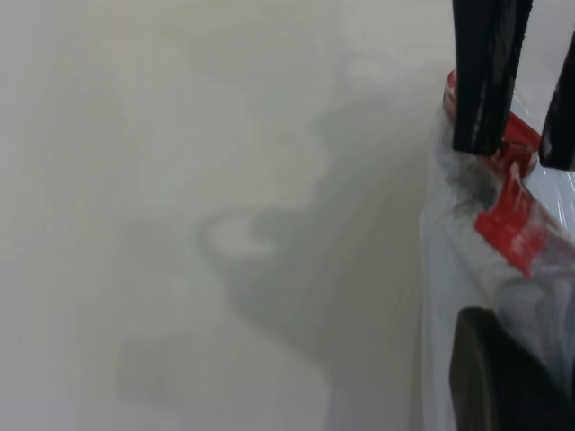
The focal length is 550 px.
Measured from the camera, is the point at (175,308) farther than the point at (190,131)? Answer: no
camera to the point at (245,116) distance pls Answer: 237 mm
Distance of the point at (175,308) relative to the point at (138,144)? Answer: 72 mm
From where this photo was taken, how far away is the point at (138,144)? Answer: 226 mm
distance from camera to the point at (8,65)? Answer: 243 mm
